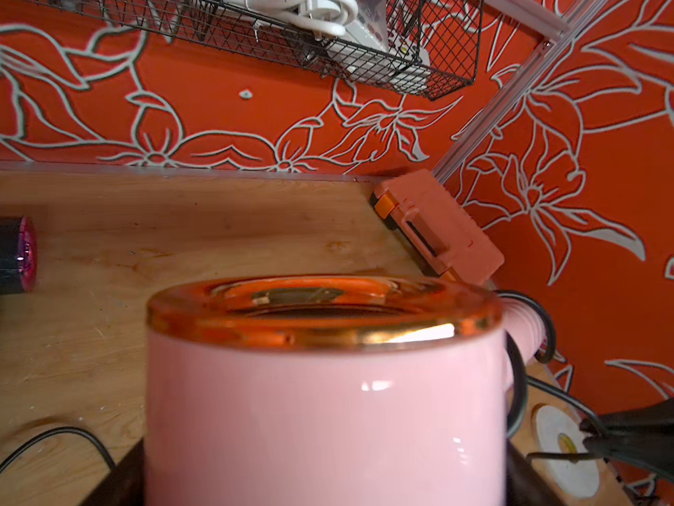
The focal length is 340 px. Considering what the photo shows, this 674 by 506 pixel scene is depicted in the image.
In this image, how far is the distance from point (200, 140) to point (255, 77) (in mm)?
133

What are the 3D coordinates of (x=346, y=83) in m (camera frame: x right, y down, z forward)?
(0.015, -0.274, 0.580)

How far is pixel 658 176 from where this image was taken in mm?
609

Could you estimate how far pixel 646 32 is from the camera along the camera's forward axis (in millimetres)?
598

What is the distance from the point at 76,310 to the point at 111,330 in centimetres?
4.3

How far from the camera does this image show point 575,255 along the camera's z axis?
722 millimetres

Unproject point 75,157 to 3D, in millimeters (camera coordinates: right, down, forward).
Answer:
(-376, -129, 472)

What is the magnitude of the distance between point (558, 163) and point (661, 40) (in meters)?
0.232

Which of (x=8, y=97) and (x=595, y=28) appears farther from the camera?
(x=595, y=28)

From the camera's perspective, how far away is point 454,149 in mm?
884

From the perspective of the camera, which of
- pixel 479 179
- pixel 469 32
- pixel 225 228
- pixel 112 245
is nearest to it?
pixel 112 245

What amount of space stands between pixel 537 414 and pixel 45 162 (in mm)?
844

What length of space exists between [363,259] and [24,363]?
18.74 inches

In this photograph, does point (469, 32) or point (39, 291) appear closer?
point (39, 291)

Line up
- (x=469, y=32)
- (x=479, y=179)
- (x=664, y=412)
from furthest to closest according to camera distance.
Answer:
(x=479, y=179) > (x=469, y=32) > (x=664, y=412)

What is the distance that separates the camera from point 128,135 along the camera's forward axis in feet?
1.586

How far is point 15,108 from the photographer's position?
15.36 inches

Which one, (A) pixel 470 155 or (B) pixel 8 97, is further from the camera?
(A) pixel 470 155

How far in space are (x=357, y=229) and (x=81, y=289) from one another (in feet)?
1.482

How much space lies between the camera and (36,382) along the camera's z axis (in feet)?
1.076

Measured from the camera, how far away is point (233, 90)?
50.0 centimetres

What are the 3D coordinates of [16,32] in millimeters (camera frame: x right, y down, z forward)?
(-337, -216, 335)

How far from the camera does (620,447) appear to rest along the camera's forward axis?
0.711ft
